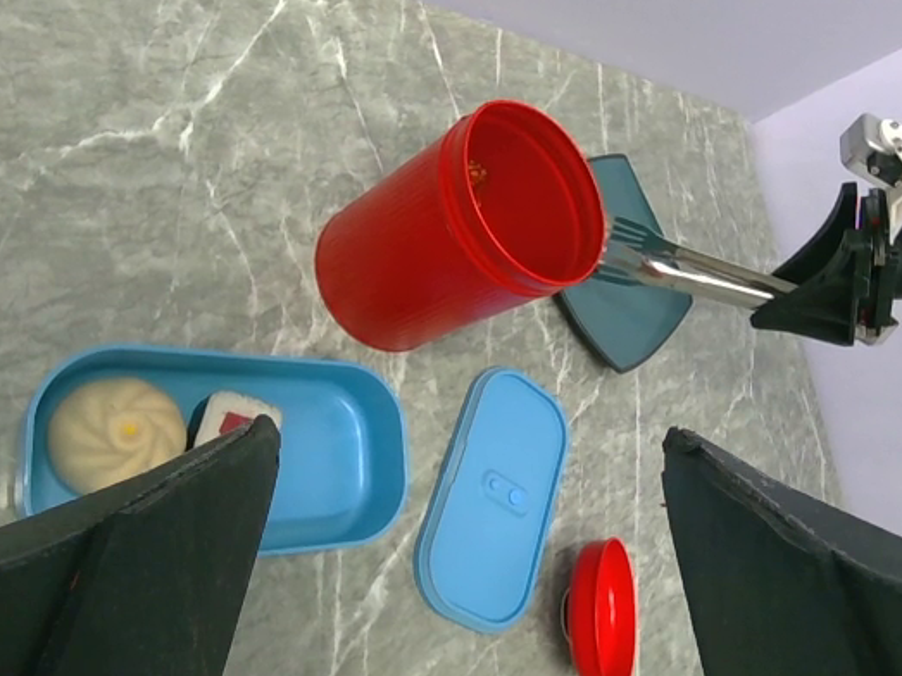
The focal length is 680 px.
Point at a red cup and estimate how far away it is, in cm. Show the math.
Position in the image: (506, 183)
Opposite edges: (320, 288), (589, 167)
Span in the image = √((589 - 320)² + (288 - 167)²) = 295 px
Actual span ≈ 18.2 cm
Depth = focal length · actual span / span in the image = 680 · 18.2 / 295 = 42.0 cm
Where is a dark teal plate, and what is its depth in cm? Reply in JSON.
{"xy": [625, 321], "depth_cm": 62.4}
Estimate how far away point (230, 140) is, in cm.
41.6
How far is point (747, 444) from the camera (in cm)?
75.2
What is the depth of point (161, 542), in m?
0.099
